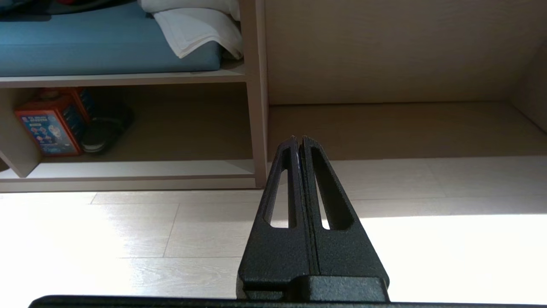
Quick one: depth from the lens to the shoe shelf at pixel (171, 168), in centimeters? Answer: 95.5cm
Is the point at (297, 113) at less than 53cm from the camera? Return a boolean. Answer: False
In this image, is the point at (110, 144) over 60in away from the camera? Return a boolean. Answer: False
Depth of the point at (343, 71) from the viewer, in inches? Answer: 47.8in
